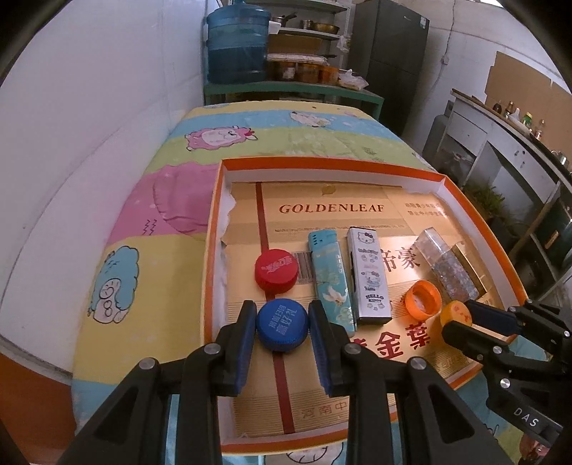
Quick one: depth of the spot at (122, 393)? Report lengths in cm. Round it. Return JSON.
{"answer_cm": 5}
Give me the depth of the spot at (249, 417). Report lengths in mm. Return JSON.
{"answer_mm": 95}
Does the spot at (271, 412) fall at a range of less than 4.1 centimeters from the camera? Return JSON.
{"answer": false}
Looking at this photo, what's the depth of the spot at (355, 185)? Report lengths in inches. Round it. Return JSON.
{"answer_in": 9}
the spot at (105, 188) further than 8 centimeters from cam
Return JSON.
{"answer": true}
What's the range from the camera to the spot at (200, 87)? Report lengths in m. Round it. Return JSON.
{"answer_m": 0.60}
